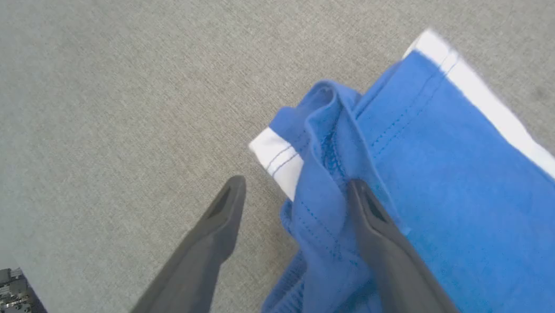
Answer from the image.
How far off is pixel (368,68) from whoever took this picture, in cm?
I'd say 16.5 centimetres.
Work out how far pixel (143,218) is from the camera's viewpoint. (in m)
About 0.169 metres.
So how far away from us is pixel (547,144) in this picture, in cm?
Pixel (547,144) sits about 14.3 centimetres away.
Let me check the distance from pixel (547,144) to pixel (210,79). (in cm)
Close to 21.1 centimetres.
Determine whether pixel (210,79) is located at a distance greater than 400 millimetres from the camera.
no
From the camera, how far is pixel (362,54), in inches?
6.6 inches, roughly.
